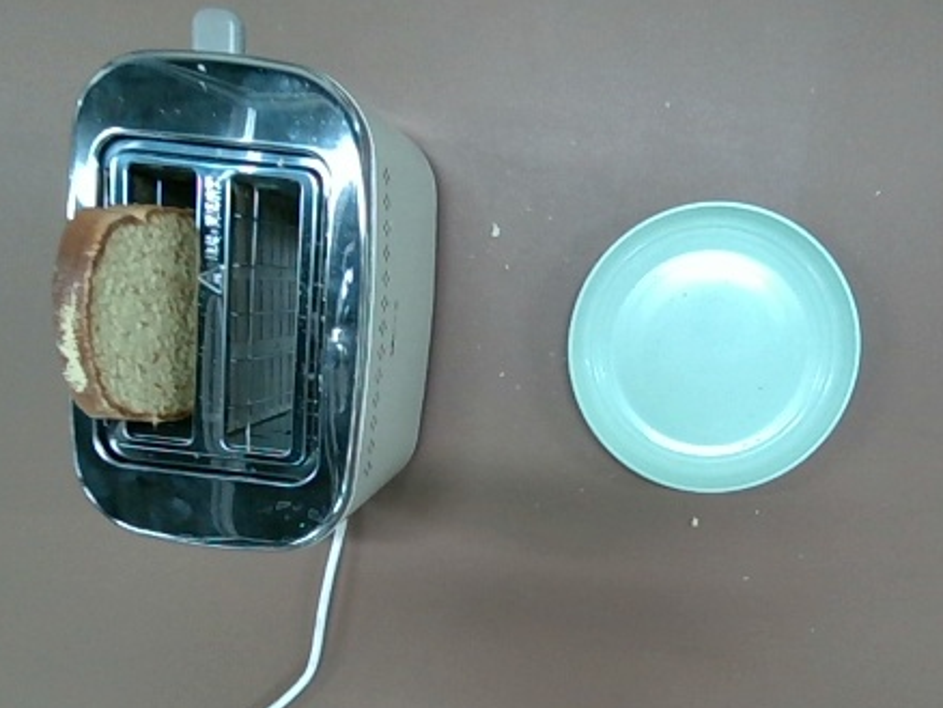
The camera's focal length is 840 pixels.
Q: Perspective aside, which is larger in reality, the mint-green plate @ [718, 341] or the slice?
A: the mint-green plate
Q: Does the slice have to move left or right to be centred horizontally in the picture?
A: right
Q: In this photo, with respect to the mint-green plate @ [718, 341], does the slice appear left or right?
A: left
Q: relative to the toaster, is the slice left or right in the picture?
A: left
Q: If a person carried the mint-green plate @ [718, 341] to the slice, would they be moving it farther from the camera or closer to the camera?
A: closer
